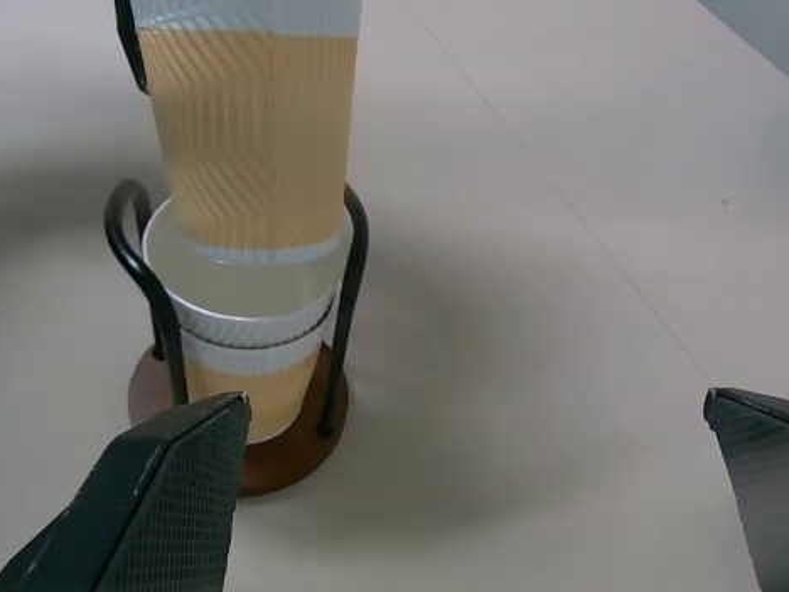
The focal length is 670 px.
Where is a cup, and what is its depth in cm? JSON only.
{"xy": [246, 34], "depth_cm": 16.7}
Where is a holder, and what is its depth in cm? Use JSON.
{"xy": [295, 452], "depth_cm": 31.8}
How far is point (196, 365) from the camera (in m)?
0.248
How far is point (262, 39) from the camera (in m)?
0.169
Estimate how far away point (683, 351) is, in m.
0.433
